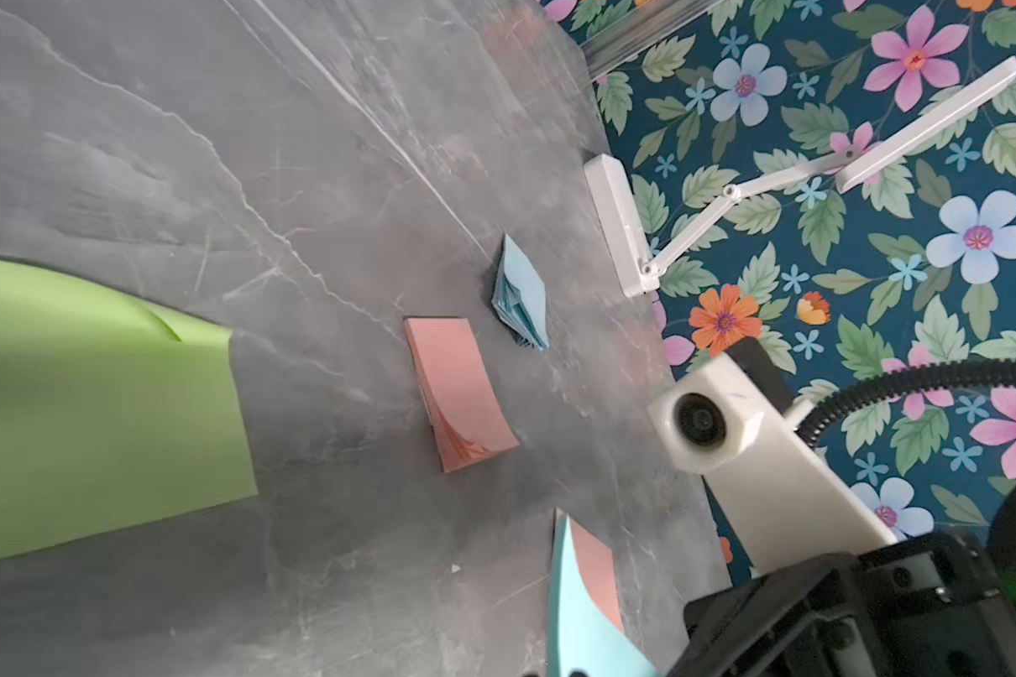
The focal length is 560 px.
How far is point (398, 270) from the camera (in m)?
0.297
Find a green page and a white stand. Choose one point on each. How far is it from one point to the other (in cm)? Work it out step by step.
Green page: pixel (96, 429), depth: about 16.2 cm
White stand: pixel (639, 268), depth: about 59.9 cm
Difference across the image: about 24.8 cm
Depth difference = 59.9 - 16.2 = 43.7 cm
Straight-line distance = sqrt(difference across the image^2 + depth difference^2) = sqrt(24.8^2 + 43.7^2) = 50.2 cm
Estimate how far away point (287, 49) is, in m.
0.271
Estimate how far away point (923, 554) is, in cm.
14.6
